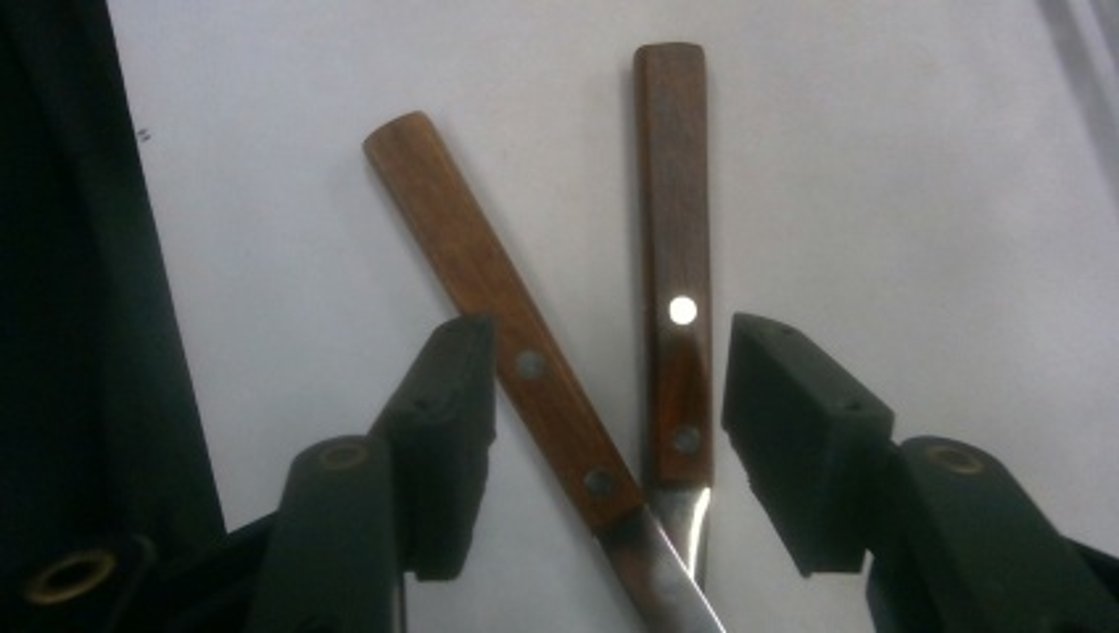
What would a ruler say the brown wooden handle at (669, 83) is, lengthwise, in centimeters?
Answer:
9.6 centimeters
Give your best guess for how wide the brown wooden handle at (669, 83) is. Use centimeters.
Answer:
1.4 centimeters
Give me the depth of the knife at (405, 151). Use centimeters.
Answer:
12.3 centimeters
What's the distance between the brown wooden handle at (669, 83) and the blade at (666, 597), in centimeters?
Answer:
11.0 centimeters
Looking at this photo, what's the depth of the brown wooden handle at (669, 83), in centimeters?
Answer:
12.7 centimeters
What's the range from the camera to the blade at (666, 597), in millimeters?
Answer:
117 millimeters
